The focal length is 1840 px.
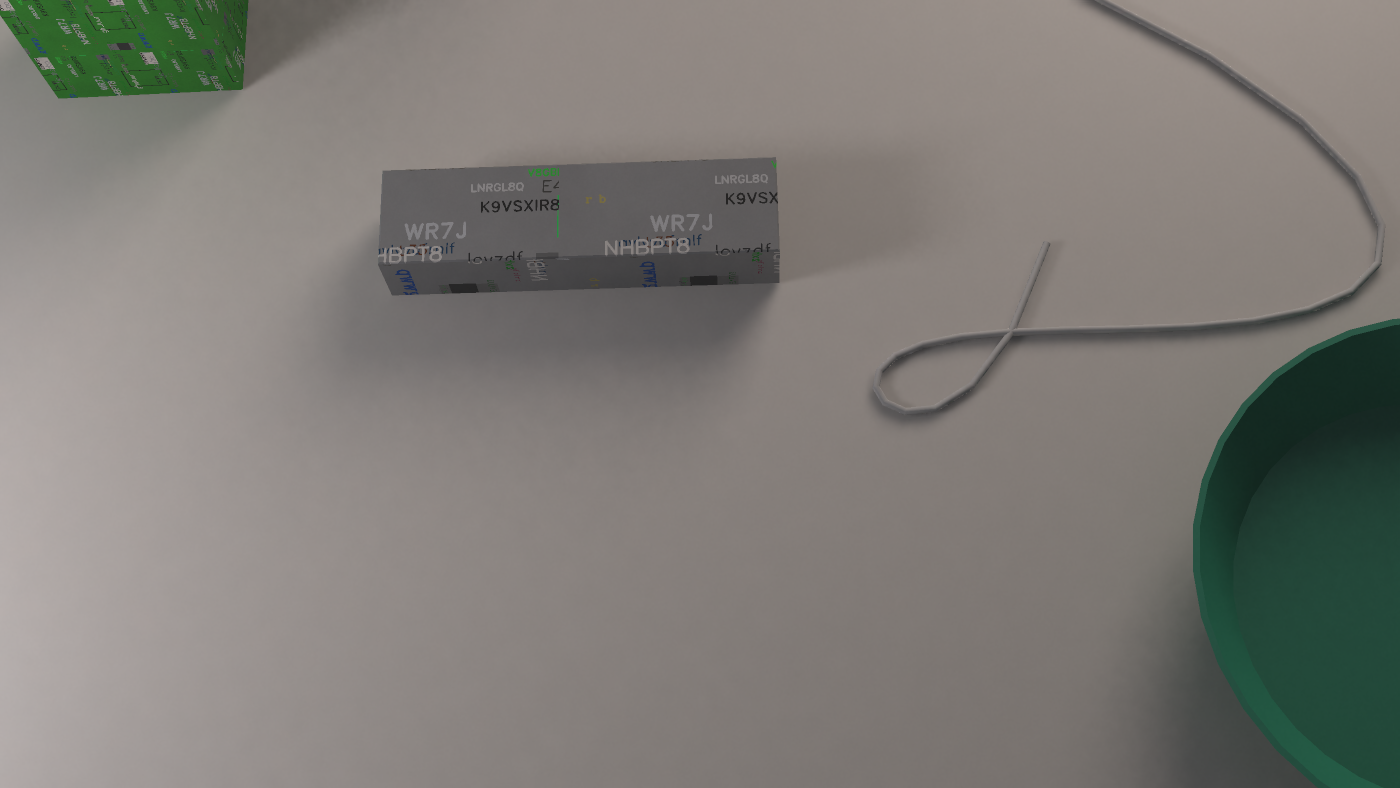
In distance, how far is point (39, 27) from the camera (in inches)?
34.90

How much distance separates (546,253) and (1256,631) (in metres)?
0.367

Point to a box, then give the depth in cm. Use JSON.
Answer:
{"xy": [580, 226], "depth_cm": 87.0}

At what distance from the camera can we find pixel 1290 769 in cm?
80.3

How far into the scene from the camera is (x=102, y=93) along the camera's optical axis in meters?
0.945

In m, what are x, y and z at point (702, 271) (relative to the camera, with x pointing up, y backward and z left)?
(0.059, -0.882, -0.001)

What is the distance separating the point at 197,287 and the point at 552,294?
176 millimetres

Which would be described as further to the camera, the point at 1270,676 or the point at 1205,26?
the point at 1205,26

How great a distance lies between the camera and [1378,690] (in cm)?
81.0

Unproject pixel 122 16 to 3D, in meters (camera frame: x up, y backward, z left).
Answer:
(0.181, -0.880, 0.277)

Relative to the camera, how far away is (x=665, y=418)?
873mm

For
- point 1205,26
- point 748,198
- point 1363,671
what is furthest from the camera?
point 1205,26

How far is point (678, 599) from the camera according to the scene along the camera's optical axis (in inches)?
33.09

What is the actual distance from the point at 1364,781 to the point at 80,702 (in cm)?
57.0

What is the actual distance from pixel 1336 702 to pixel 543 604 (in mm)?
356

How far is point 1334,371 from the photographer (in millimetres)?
837

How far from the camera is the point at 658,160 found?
0.924 meters
